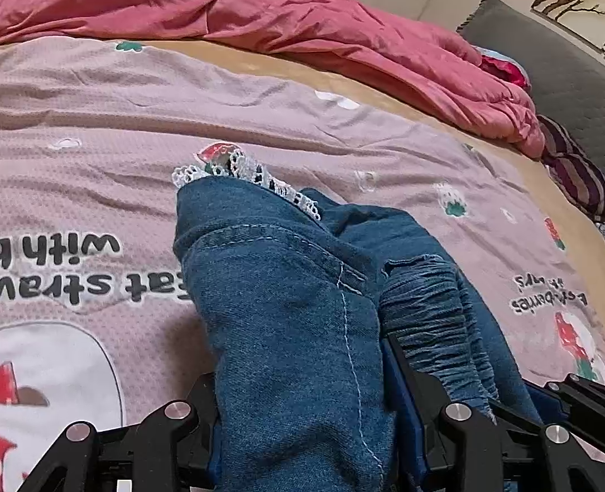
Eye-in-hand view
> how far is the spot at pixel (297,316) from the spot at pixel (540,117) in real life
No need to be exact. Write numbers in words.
One hundred fifty-eight centimetres
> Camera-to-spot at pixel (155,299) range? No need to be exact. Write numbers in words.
Twenty centimetres
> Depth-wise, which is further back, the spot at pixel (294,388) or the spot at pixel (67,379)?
The spot at pixel (67,379)
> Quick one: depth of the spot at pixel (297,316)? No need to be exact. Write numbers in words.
Ten centimetres
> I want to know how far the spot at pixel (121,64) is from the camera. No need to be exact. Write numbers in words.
Thirty-one centimetres
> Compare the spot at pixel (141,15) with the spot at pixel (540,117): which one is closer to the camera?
The spot at pixel (141,15)
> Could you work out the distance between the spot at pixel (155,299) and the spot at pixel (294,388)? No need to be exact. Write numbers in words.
Fourteen centimetres
